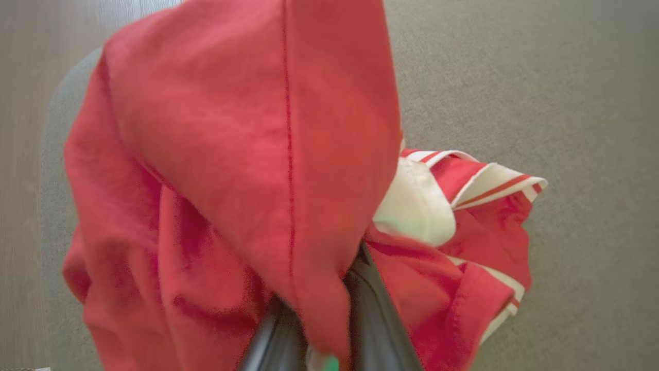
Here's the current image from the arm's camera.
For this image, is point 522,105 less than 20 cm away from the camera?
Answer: No
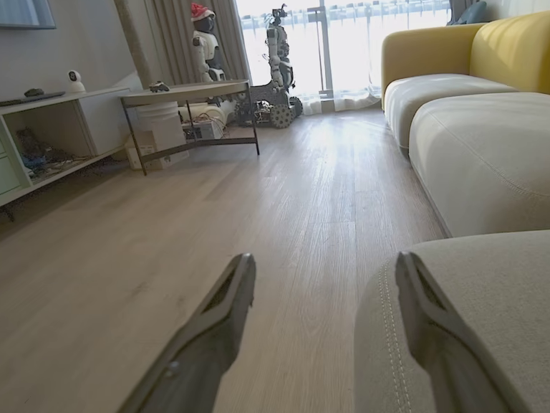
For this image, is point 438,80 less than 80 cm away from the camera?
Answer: No
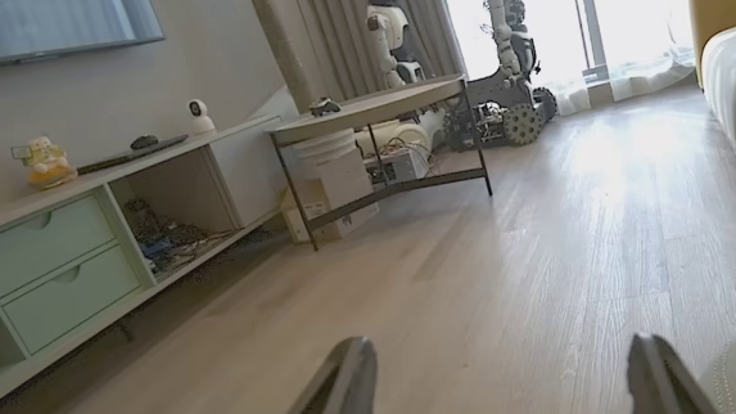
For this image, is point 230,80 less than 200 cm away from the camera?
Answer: No
